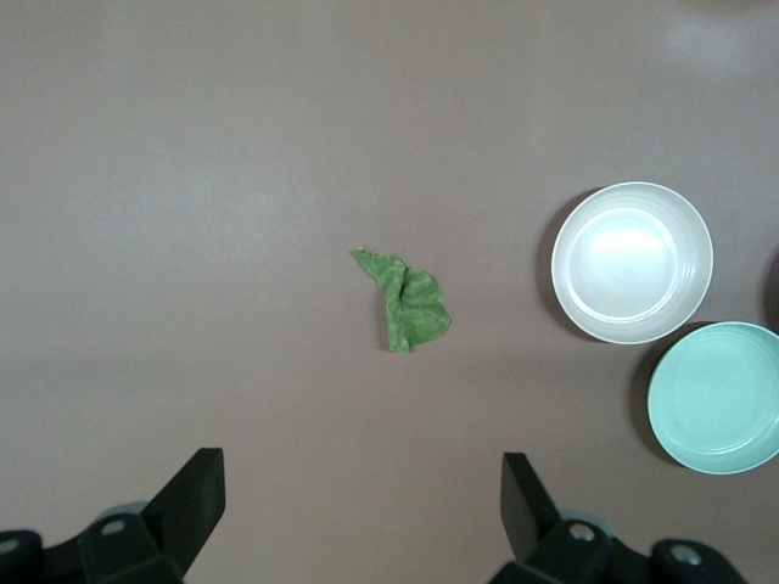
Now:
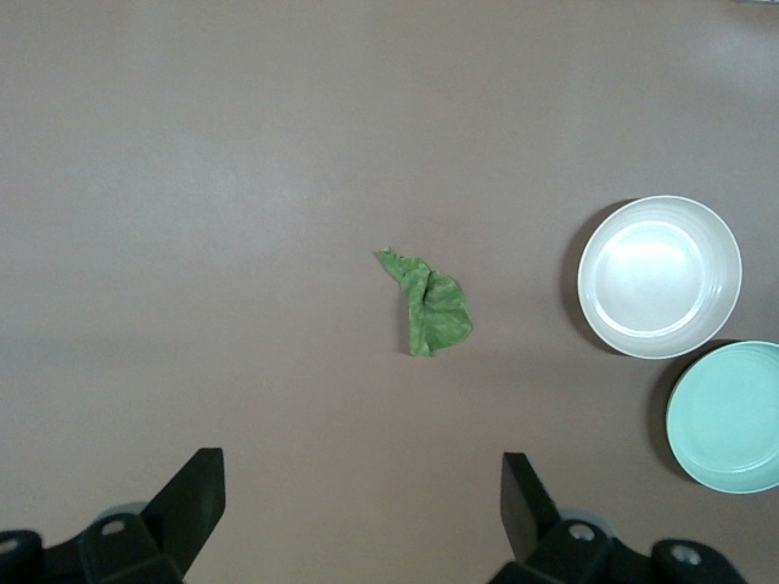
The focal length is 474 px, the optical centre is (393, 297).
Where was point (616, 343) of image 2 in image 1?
[594, 331]
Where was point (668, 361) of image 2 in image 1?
[647, 346]
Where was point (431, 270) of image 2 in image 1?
[407, 267]
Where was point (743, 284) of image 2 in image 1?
[715, 265]
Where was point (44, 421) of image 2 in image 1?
[33, 434]
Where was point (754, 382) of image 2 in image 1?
[732, 363]
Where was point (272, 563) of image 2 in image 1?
[264, 565]
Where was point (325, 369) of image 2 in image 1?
[308, 369]
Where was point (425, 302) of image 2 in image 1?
[402, 298]
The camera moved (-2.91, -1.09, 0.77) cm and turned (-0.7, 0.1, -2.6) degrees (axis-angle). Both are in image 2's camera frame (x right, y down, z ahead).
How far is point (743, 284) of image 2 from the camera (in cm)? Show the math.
Match in image 1: (715, 265)
Lens distortion: small
With the camera's turn undone = (715, 265) rotated by (0.7, -0.1, 2.6) degrees = (715, 274)
Parallax in x = 715 - 743 = -28 px
Pixels from centre = 715 - 393 = 322 px
Depth = (focal length * move right - pixels from centre * move ahead) / parallax = (474 * (-2.91) - 322 * 0.77) / (-28) = (-1379.34 - 247.94) / (-28) = -1627.28 / (-28) = 58.1 cm
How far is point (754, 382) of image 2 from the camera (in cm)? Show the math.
Match in image 1: (732, 363)
Lens distortion: small
With the camera's turn undone = (732, 363) rotated by (0.7, -0.1, 2.6) degrees = (727, 372)
Parallax in x = 727 - 754 = -27 px
Pixels from centre = 727 - 393 = 334 px
Depth = (focal length * move right - pixels from centre * move ahead) / parallax = (474 * (-2.91) - 334 * 0.77) / (-27) = (-1379.34 - 257.18) / (-27) = -1636.52 / (-27) = 60.6 cm
